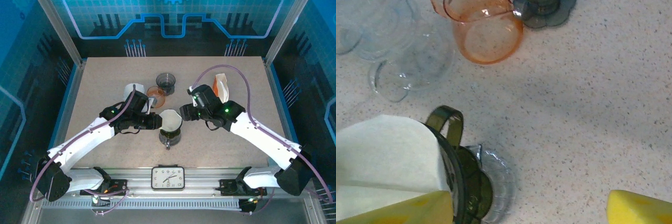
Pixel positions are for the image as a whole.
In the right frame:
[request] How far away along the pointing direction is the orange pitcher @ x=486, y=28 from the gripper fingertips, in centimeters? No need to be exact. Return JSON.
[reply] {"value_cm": 32}
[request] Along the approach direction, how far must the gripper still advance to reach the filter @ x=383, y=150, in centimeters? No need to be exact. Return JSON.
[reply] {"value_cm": 5}
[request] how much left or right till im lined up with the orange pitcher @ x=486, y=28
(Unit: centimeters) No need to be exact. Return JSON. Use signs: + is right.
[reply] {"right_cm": -6}
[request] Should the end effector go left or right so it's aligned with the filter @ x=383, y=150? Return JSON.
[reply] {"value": "left"}
